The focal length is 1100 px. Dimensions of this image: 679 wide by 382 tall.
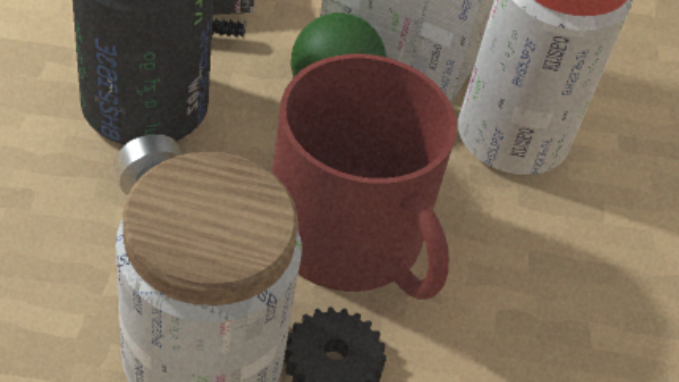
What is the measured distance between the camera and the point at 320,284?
58.2cm

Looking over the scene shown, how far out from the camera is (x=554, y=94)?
59.5cm

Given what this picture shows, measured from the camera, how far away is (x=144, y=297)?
0.451 m

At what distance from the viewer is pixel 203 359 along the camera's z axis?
18.53 inches

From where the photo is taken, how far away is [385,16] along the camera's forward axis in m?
0.658

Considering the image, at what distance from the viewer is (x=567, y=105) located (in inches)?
23.79

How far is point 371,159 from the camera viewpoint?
626mm

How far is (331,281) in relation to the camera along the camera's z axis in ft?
1.894

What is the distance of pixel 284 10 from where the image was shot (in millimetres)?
721
